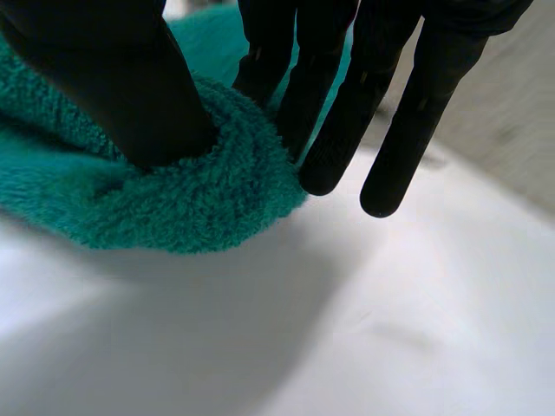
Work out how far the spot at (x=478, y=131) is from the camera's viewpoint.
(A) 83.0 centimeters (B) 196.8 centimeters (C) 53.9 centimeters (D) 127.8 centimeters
C
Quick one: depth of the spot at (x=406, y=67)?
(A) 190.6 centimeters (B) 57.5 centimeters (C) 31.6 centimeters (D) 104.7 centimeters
B
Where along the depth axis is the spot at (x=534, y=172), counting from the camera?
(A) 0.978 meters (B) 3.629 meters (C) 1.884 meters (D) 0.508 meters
D
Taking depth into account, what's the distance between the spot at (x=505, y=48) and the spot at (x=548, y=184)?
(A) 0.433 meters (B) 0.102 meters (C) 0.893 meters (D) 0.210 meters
D
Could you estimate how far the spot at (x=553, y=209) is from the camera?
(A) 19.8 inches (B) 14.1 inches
A
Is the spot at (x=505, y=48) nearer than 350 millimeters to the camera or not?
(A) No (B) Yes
A
